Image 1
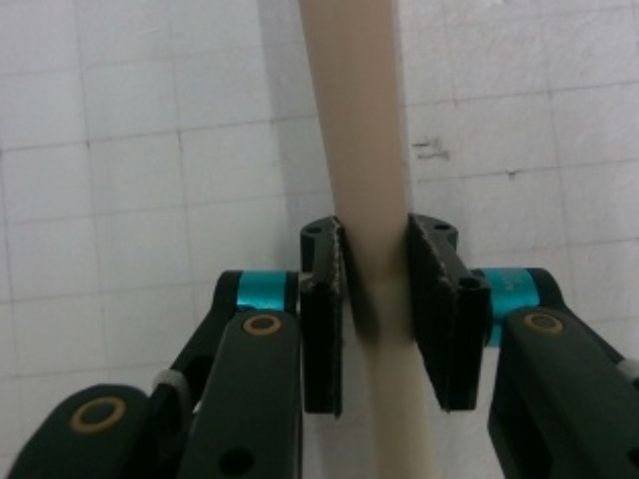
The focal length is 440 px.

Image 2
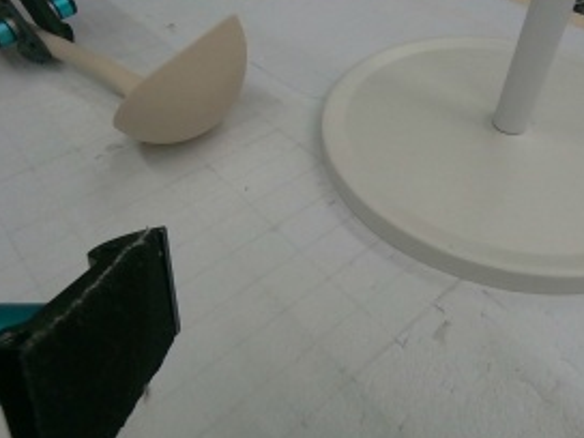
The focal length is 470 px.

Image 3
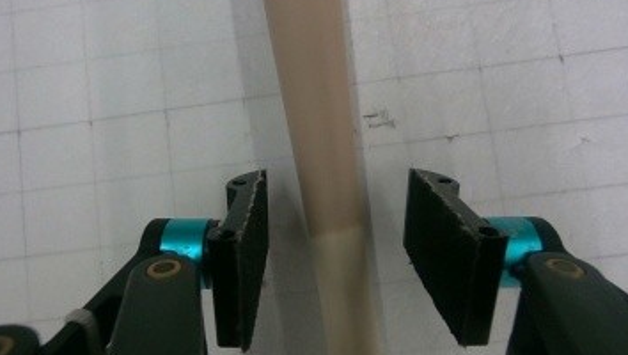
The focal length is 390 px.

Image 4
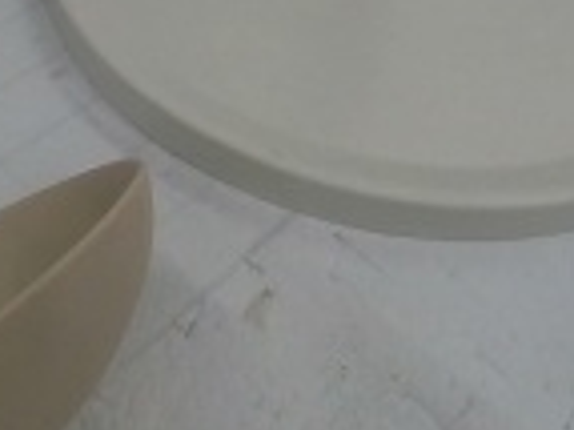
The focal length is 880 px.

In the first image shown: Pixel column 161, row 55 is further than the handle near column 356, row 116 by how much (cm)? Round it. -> Subtracting the depth of the handle near column 356, row 116 from that of pixel column 161, row 55 gives 3 cm.
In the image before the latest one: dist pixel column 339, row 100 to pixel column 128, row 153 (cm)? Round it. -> In the real scene, pixel column 339, row 100 and pixel column 128, row 153 are separated by 7 cm, point to point.
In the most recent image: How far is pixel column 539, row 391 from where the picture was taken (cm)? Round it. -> The z-distance from the camera to pixel column 539, row 391 is 20 cm.
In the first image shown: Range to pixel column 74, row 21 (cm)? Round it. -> The camera's distance to pixel column 74, row 21 comes out to 12 cm.
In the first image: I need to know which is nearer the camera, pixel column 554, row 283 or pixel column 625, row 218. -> Between pixel column 554, row 283 and pixel column 625, row 218, the lens is nearest to pixel column 554, row 283.
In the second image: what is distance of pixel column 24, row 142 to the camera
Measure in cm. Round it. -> In camera coordinates, pixel column 24, row 142 has a depth of 28 cm.
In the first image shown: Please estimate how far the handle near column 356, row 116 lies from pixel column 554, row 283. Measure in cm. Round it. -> Going straight from the handle near column 356, row 116 to pixel column 554, row 283 covers 5 cm.
